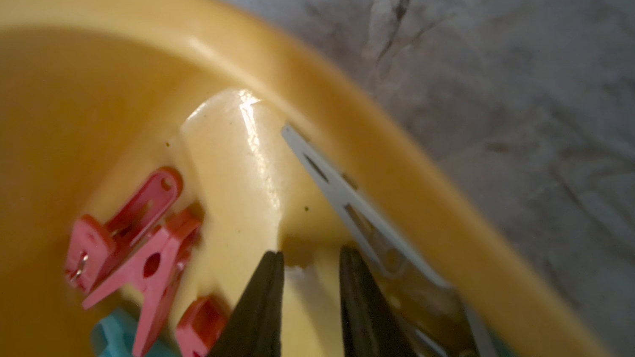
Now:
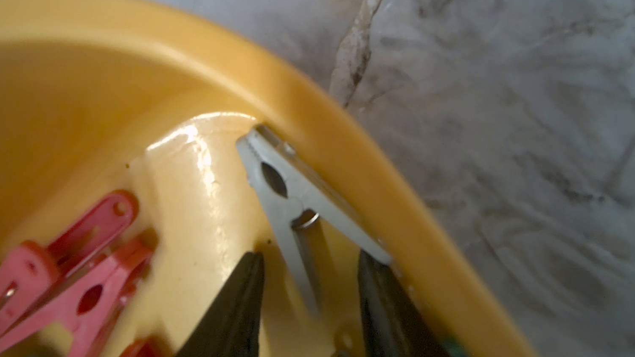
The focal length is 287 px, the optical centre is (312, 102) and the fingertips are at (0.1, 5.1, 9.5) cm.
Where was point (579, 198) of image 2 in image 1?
out of view
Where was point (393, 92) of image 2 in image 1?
[445, 22]
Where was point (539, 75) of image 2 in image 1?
out of view
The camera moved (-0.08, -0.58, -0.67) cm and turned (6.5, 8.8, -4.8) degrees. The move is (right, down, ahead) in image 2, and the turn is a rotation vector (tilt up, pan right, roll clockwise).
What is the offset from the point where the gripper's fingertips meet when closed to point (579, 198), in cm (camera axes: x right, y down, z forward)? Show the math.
Match in image 1: out of view, so can't triangulate
Depth ≈ 9.6 cm
Right of the camera ≈ 9.0 cm
Down from the camera ≈ 3.0 cm
Offset = (right, down, depth) - fingertips = (9.0, 3.0, 9.6) - (0.1, 5.1, 9.5) = (8.9, -2.1, 0.1) cm
Between the fingers? no
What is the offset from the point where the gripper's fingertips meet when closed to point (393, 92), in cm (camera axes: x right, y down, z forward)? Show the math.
Match in image 1: (445, 22)
Lens distortion: small, but non-square pixels can throw off triangulation
Depth ≈ 9.6 cm
Right of the camera = (x - centre x) * depth / focal length = (393 - 312) * 9.6 / 287 = 2.7 cm
Down from the camera = (y - centre y) * depth / focal length = (92 - 102) * 9.6 / 287 = -0.3 cm
Offset = (right, down, depth) - fingertips = (2.7, -0.3, 9.6) - (0.1, 5.1, 9.5) = (2.6, -5.4, 0.1) cm
Between the fingers? no
